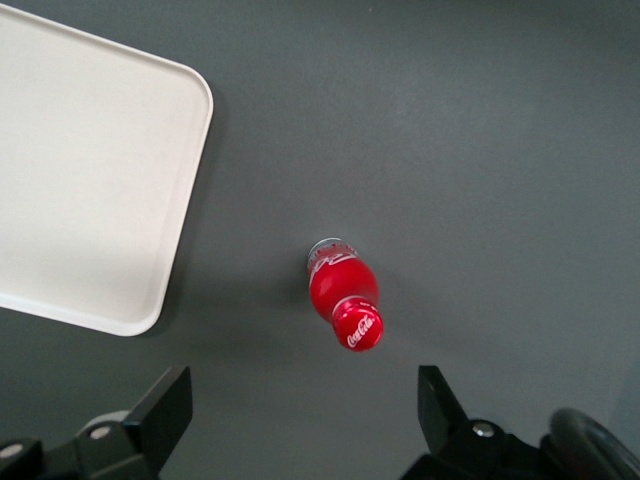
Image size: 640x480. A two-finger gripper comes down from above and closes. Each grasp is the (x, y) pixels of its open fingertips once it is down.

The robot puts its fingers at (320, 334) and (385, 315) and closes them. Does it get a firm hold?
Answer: Yes

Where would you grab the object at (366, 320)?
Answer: [[314, 331], [387, 293]]

